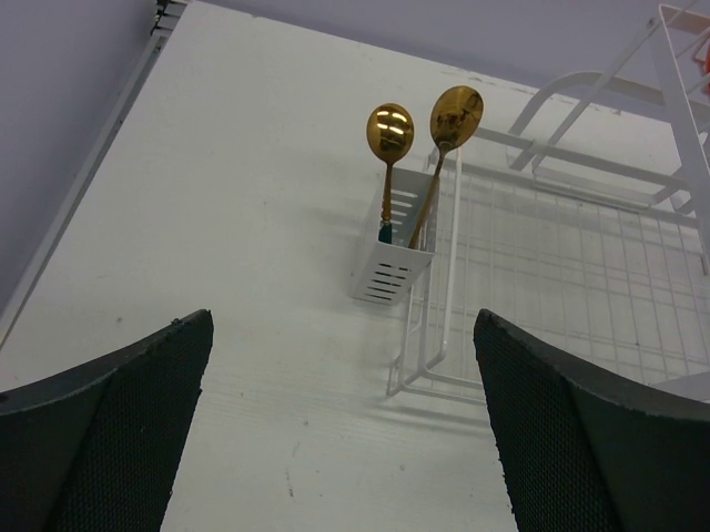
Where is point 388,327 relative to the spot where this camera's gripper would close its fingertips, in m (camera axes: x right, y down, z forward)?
(0.035, 0.034, 0.286)

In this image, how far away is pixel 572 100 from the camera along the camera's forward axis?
65.0 cm

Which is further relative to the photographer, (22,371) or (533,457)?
(22,371)

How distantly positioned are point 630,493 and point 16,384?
17.34 inches

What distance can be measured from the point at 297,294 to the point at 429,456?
0.641 ft

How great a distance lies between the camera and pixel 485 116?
0.598 metres

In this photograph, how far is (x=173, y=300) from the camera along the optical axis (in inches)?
16.03

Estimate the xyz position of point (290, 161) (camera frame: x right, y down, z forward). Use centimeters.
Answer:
(-8.4, -12.6, 50.3)

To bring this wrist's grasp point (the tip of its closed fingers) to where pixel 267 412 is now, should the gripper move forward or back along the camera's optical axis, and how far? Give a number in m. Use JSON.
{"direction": "forward", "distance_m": 0.230}

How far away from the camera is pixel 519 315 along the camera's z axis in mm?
468

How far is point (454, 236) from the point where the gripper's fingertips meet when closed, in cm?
20.1

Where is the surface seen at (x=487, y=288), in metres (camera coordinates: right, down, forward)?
(0.138, 0.021, 0.477)

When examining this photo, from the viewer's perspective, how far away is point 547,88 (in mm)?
456

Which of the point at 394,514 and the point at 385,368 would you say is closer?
the point at 394,514

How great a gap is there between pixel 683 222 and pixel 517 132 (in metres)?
0.261

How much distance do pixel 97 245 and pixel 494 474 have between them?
433 millimetres

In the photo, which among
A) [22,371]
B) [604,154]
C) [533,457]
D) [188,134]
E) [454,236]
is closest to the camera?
[533,457]

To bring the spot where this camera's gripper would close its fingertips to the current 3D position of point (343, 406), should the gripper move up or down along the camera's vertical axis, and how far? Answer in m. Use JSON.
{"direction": "down", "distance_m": 0.100}

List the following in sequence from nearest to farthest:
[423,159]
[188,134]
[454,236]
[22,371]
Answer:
[454,236]
[22,371]
[188,134]
[423,159]

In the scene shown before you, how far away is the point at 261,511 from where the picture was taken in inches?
13.57

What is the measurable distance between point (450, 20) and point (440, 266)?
36.1 centimetres

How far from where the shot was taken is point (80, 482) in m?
0.081

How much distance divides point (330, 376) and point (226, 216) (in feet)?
0.656

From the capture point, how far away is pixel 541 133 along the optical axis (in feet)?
1.979

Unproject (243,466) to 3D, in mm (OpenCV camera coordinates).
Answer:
(-99, 163, 357)

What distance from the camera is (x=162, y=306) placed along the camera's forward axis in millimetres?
403

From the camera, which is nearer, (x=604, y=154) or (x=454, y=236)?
(x=454, y=236)
